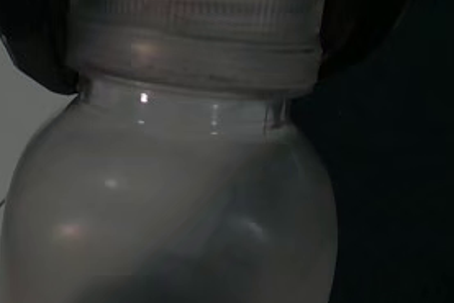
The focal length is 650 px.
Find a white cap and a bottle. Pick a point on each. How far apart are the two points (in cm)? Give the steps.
White cap: pixel (176, 13), depth ~ 7.8 cm
Bottle: pixel (199, 169), depth ~ 8.6 cm
Gap across the image ~ 1.9 cm
Depth gap = 8.6 - 7.8 = 0.8 cm
Total distance = sqrt(gap across the image**2 + depth gap**2) = sqrt(1.9**2 + 0.8**2) = 2.1 cm
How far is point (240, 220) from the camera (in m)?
0.089
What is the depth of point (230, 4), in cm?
7.7
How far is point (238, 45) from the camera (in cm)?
7.9
